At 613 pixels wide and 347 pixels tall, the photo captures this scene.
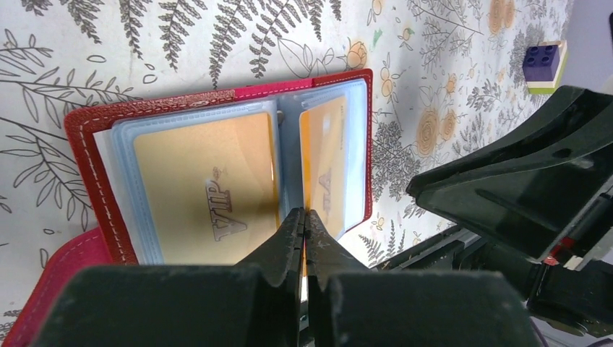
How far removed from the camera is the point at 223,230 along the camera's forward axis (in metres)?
0.14

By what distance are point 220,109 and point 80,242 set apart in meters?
0.07

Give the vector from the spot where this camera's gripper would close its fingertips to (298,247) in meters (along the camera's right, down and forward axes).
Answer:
(-0.001, 0.003, -0.052)

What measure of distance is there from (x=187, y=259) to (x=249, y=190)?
0.126ft

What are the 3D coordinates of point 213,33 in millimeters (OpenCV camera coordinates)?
(-39, -58, 126)

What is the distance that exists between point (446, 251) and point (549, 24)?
400 mm

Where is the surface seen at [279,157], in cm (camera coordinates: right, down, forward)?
(-1.4, -0.9, 14.7)

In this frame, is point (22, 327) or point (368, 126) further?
point (368, 126)

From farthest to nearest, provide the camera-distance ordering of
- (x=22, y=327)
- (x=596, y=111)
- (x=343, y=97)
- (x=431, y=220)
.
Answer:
(x=431, y=220) → (x=596, y=111) → (x=343, y=97) → (x=22, y=327)

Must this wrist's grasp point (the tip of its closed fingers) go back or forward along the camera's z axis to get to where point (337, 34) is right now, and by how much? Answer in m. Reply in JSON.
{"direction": "forward", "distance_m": 0.025}

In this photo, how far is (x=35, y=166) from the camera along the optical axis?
0.10 metres

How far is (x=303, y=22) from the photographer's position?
0.512ft

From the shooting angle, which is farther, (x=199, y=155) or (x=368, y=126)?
(x=368, y=126)

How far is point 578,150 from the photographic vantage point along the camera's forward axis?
0.16 metres

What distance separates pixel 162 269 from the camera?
3.4 centimetres

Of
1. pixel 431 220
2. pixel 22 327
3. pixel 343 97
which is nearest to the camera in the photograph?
pixel 22 327

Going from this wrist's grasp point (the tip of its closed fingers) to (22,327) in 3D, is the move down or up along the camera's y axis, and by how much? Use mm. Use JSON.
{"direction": "down", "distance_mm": 28}

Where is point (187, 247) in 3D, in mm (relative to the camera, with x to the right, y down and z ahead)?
(-49, 29, 125)

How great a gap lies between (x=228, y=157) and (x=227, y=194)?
0.052 feet

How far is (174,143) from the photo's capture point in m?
0.11

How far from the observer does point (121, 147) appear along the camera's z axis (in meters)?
0.10

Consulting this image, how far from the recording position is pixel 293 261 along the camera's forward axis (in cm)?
8.5

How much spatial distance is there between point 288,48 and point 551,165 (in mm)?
152

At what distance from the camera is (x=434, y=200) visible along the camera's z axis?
189mm

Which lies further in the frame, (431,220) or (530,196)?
(431,220)

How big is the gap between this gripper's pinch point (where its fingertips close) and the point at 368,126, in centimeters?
7.7
